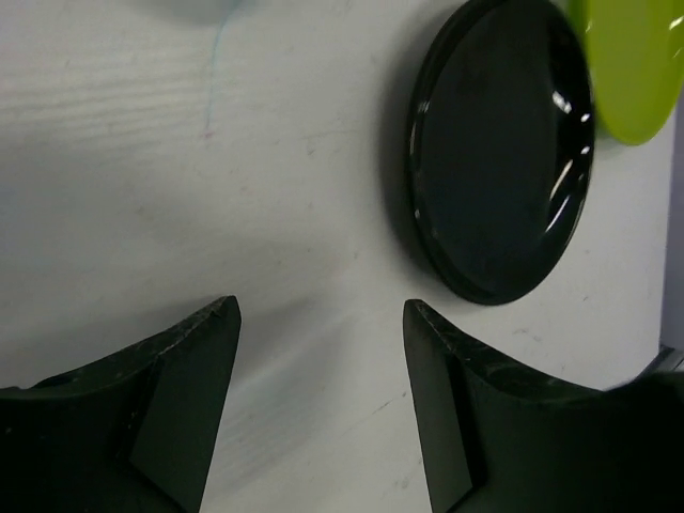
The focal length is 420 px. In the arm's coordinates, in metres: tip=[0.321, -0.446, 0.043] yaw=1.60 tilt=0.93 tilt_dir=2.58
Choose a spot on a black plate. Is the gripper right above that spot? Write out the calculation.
Black plate: pixel (497, 151)
Spot straight below the gripper: (291, 297)
Gap right in the picture ≈ 0.113 m
Gap up in the picture ≈ 0.061 m
Picture right, in the arm's axes = (cos(yaw), sin(yaw)) = (cos(1.60), sin(1.60)) = (-0.029, 1.000)
Picture up, in the arm's axes = (-sin(yaw), cos(yaw)) = (-1.000, -0.029)
Move = gap right × picture right + gap up × picture up = 0.113 × (-0.029, 1.000) + 0.061 × (-1.000, -0.029) = (-0.064, 0.111) m
Target = tip + move = (0.321, -0.446) + (-0.064, 0.111) = (0.257, -0.335) m
Length of the move = √((-0.064)² + 0.111²) = 0.128 m
Lined up (within 0.02 m)? 0.128 ≥ 0.02, so no
